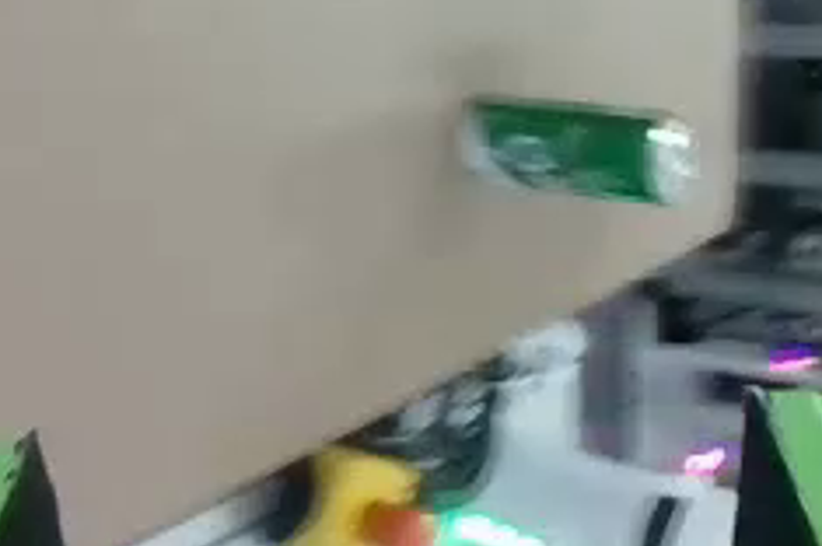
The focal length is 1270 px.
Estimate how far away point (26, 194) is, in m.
0.505
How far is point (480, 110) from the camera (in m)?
0.726
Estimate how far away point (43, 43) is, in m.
0.505
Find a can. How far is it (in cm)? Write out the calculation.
Pixel: (575, 148)
Edges: (463, 133), (698, 167)
Size in pixels = sqrt((698 - 463)**2 + (167 - 133)**2) = 237 px
True size ~ 13.6 cm
Depth = focal length * true size / size in pixels = 1270 * 13.6 / 237 = 72.9 cm
